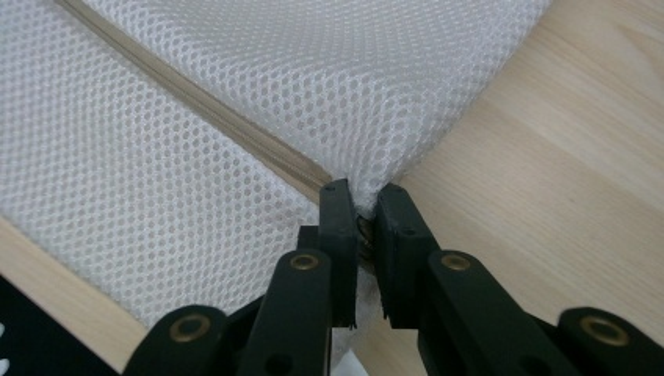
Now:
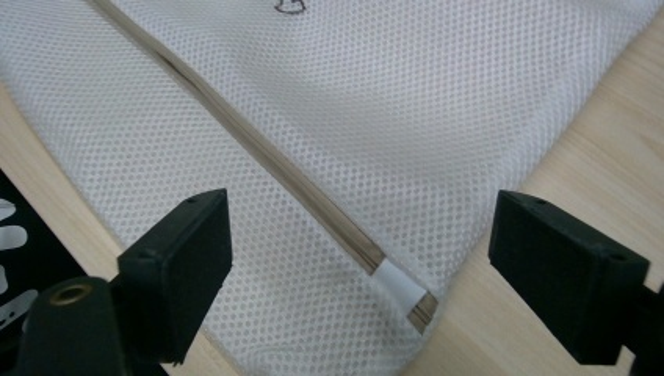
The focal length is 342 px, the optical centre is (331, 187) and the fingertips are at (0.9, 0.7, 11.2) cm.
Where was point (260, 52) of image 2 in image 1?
out of view
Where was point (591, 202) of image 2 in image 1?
[562, 110]
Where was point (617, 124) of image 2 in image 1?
[592, 14]
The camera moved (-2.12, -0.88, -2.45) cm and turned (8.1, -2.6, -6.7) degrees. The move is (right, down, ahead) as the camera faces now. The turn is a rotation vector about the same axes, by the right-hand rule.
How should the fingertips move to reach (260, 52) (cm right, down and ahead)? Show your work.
In image 1: out of view, so can't triangulate
Estimated depth ≈ 21.4 cm
Right of the camera = (x - centre x) × depth / focal length = (260 - 331) × 21.4 / 342 = -4.4 cm
Down from the camera = (y - centre y) × depth / focal length = (52 - 187) × 21.4 / 342 = -8.4 cm
From the fingertips = (right, down, depth) - fingertips = (-4.4, -8.4, 21.4) - (0.9, 0.7, 11.2) = (-5.3, -9.1, 10.2) cm
Between the fingers? no
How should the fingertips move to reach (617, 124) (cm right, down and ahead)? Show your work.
In image 1: (592, 14)
Lens distortion: small
With the camera's turn undone = (592, 14) rotated by (-8.1, 2.6, 6.7) degrees = (618, 97)
Parallax in y = 97 - 124 = -27 px
Pixels from centre = 97 - 187 = -90 px
Depth = (focal length × move down - pixels from centre × move ahead) / parallax = (342 × (-0.88) - (-90) × (-2.45)) / (-27) = (-300.96 - 220.5) / (-27) = -521.46 / (-27) = 19.3 cm
Right of the camera ≈ 16.4 cm
Down from the camera ≈ -3.6 cm
From the fingertips = (right, down, depth) - fingertips = (16.4, -3.6, 19.3) - (0.9, 0.7, 11.2) = (15.5, -4.3, 8.1) cm
Between the fingers? no
